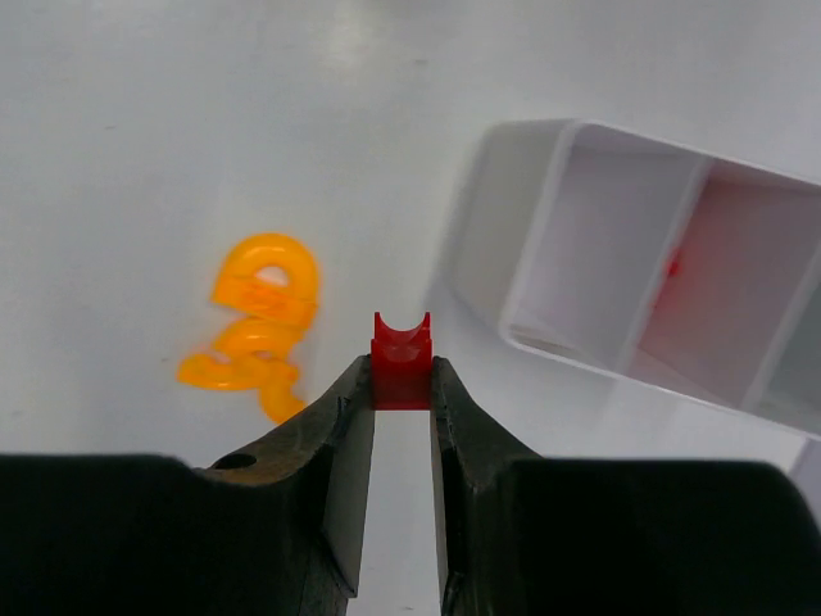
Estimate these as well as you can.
Prompt: With the small curved orange lego at pixel <289, 304> as reference, answer right or left: where is the smooth white plastic tray at pixel <585, 208> in the image?
Response: Right.

Prompt: The small curved orange lego at pixel <289, 304> remains still. In the picture, must the smooth white plastic tray at pixel <585, 208> travel down or up to get to it?
Response: Down.

Prompt: At a 6 centimetres opening, is the small curved orange lego at pixel <289, 304> narrow enough for the gripper fingers? (yes/no)
Response: Yes.

